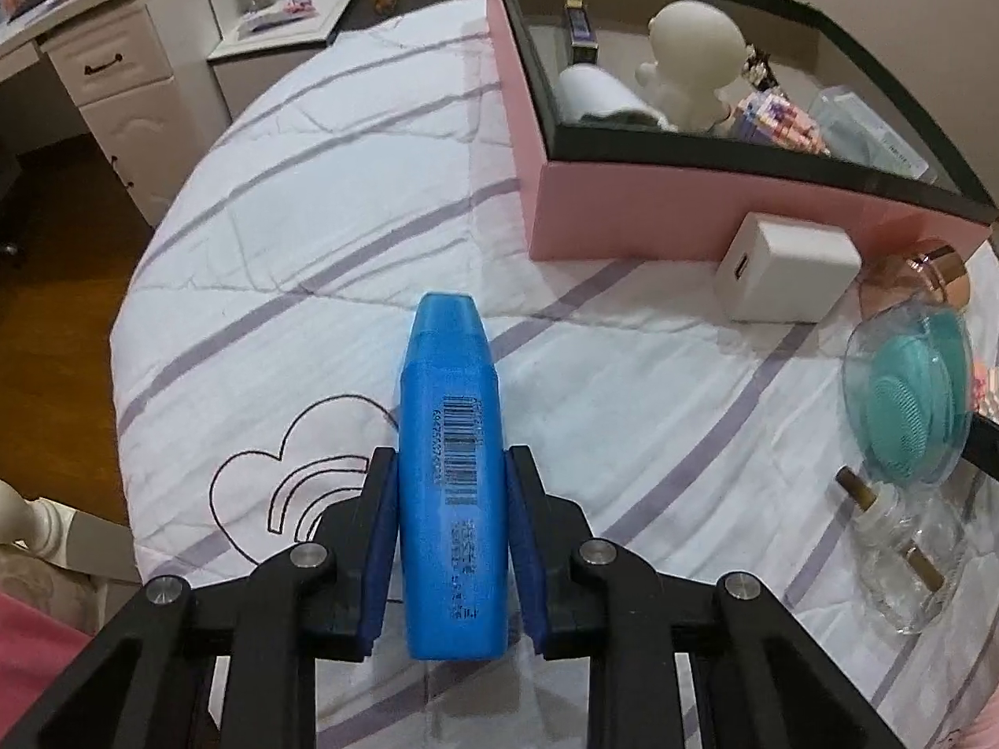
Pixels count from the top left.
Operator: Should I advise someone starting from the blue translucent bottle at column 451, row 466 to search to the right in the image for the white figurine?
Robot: Yes
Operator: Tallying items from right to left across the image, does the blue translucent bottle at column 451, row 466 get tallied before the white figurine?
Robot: No
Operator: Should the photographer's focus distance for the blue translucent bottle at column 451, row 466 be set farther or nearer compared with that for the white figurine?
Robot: Nearer
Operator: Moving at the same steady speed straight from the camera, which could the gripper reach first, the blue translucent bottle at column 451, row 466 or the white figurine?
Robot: The blue translucent bottle
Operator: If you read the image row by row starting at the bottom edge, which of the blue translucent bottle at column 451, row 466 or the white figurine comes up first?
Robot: The blue translucent bottle
